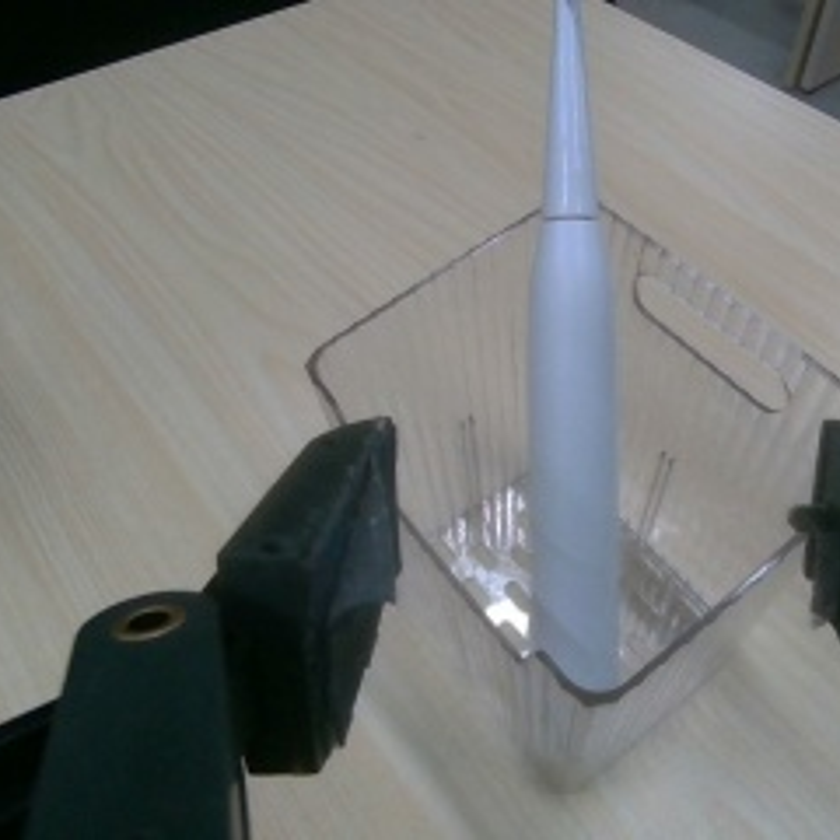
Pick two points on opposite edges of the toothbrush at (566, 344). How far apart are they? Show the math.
Actual size ≈ 2.2 cm
Endpoints: (530, 344), (614, 344)
Size in pixels = 614 − 530 = 84 px
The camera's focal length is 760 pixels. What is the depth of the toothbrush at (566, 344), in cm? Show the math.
Depth = focal length × actual size ÷ size in pixels = 760 × 2.2 ÷ 84 = 19.9 cm
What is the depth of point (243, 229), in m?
0.37
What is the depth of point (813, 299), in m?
0.35
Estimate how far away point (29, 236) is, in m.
0.37
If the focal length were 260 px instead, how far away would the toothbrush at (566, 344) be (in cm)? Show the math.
Depth = focal length × actual size ÷ size in pixels = 260 × 2.2 ÷ 84 = 6.8 cm
